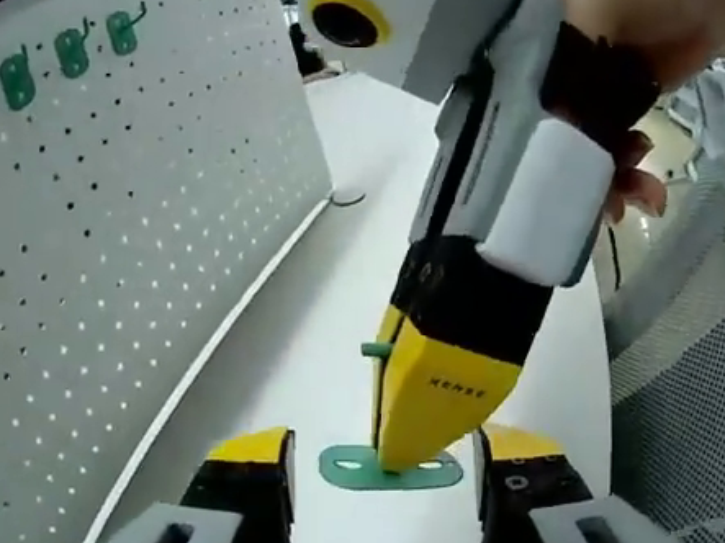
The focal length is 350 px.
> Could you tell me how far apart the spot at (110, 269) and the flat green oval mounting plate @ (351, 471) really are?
Around 9.9 inches.
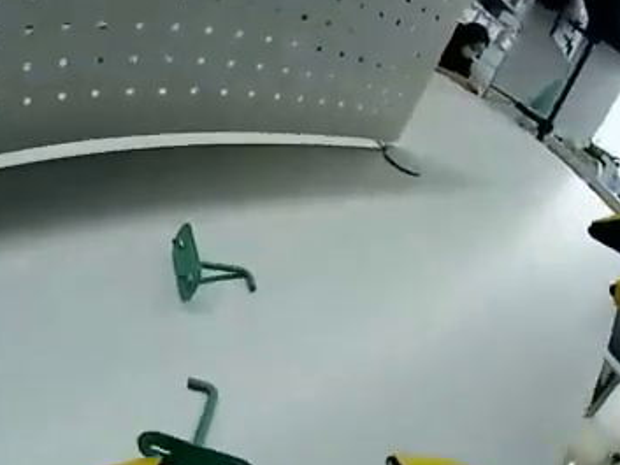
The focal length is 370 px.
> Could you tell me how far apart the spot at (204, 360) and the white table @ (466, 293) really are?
Around 8.4 inches.
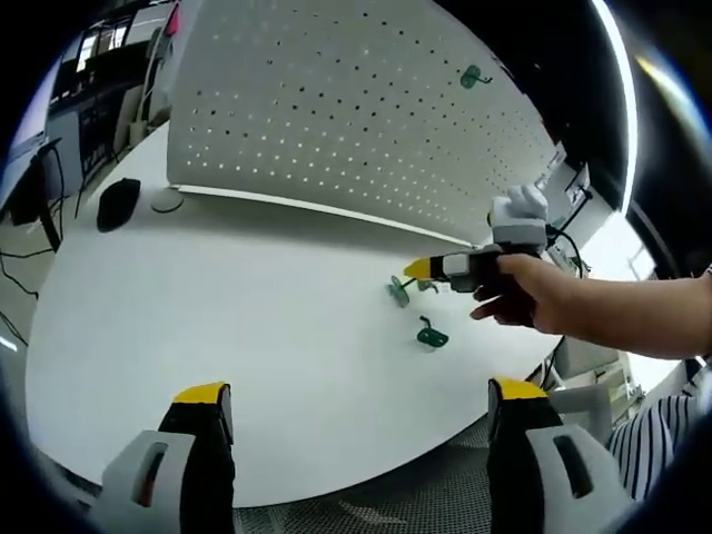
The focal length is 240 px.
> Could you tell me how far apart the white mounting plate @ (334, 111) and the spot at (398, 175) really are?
Around 6.0 inches.
